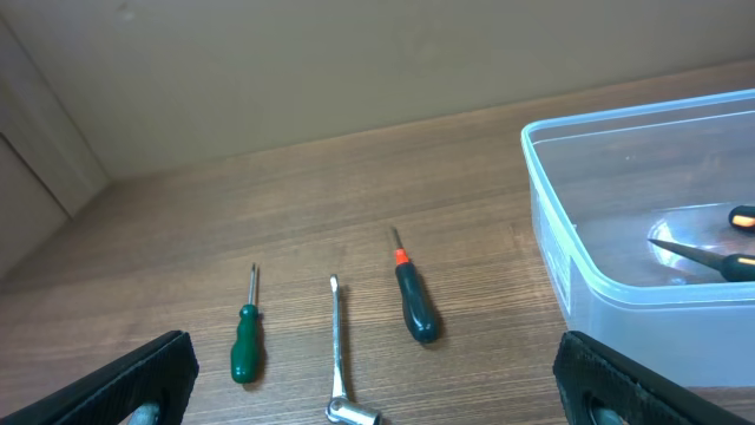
Assuming the camera doesn't move, which way should the screwdriver near 244,352 be pushed sideways so it sits in the horizontal centre of the image?
Answer:
Right.
Is the container near 643,169 down or up from the screwdriver near 244,352, going by the image?
Answer:
Up.
Looking at this photo, which direction (right or left) should the gripper shift to avoid the container near 643,169?
Answer:
Left.
